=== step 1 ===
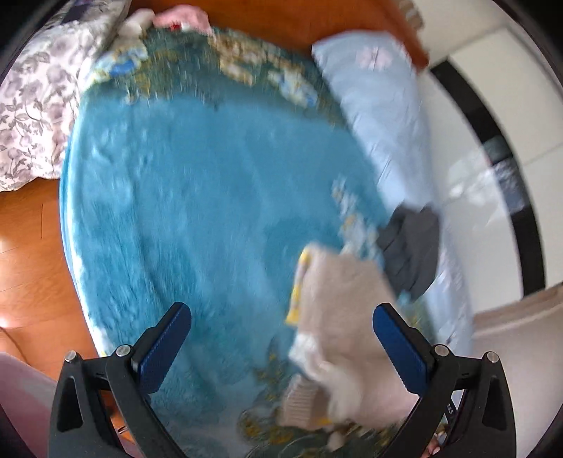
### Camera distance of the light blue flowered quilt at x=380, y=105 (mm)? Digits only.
620

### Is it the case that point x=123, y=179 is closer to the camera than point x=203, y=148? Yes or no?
yes

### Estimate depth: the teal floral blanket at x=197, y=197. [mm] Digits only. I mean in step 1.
258

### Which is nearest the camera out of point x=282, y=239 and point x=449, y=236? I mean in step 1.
point x=282, y=239

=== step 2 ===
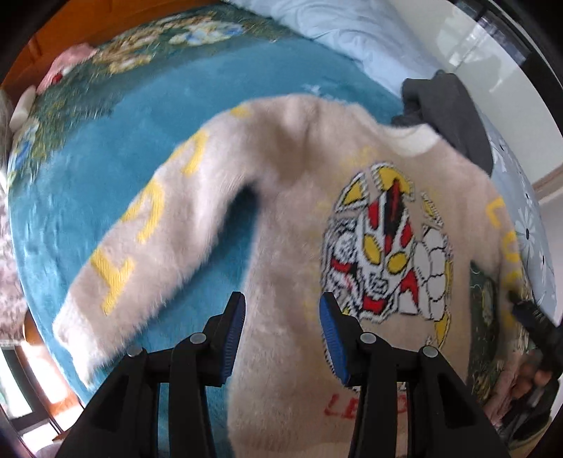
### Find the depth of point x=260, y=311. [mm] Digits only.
153

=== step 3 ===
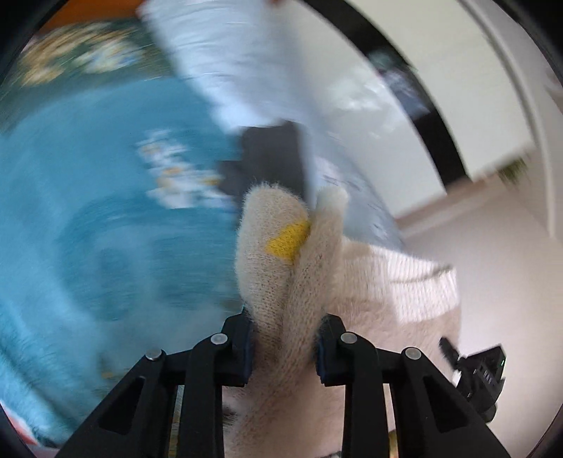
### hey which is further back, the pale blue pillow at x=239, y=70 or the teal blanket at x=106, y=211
pale blue pillow

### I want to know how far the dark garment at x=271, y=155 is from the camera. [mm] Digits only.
403

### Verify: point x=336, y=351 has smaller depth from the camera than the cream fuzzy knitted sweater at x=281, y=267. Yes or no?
yes

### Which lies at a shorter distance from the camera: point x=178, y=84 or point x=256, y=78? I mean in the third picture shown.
point x=178, y=84

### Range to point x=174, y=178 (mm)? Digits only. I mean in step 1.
245

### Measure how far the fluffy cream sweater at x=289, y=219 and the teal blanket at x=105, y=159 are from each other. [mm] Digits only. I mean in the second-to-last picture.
232

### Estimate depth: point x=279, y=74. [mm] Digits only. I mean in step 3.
705

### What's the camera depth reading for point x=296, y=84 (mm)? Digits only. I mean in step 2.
283

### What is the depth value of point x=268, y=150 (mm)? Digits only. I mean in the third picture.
397

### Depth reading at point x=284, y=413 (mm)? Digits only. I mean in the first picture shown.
208

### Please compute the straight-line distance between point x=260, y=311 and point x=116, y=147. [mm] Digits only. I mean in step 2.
251

